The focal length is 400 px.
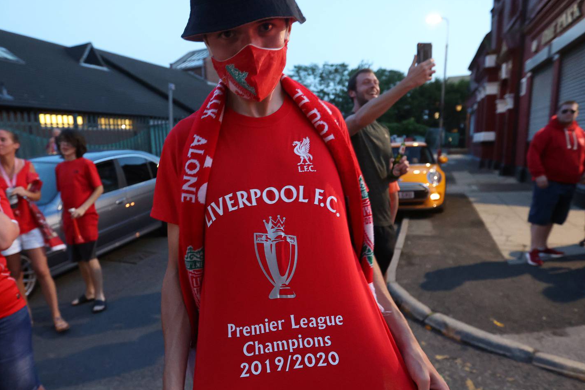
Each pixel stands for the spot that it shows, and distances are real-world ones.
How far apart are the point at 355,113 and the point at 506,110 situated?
17.4 m

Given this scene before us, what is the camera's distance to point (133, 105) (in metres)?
24.9

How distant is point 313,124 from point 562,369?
3374mm

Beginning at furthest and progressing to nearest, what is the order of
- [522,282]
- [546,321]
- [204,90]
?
1. [204,90]
2. [522,282]
3. [546,321]

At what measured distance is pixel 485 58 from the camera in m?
23.0

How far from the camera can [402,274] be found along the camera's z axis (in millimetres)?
5491

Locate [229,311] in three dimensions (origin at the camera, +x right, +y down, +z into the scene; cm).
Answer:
(-16, 29, 98)

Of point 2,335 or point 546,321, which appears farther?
point 546,321

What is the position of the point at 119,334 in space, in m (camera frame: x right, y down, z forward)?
(-1.80, 1.45, 4.01)

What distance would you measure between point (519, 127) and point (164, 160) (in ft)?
55.1

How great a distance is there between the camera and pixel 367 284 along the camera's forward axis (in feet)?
3.77

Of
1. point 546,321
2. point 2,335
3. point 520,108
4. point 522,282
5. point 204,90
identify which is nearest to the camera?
point 2,335

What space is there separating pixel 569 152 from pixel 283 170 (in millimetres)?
5973

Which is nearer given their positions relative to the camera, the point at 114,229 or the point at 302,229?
the point at 302,229

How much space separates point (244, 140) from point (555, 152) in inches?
235

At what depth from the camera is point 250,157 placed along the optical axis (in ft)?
3.55

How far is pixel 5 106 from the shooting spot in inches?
646

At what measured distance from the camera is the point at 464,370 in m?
3.36

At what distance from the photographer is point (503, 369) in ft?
11.1

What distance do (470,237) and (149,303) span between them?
217 inches

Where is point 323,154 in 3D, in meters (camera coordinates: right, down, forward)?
(0.08, -0.11, 1.14)

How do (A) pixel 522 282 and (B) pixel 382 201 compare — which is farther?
(A) pixel 522 282

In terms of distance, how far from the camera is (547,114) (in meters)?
12.7
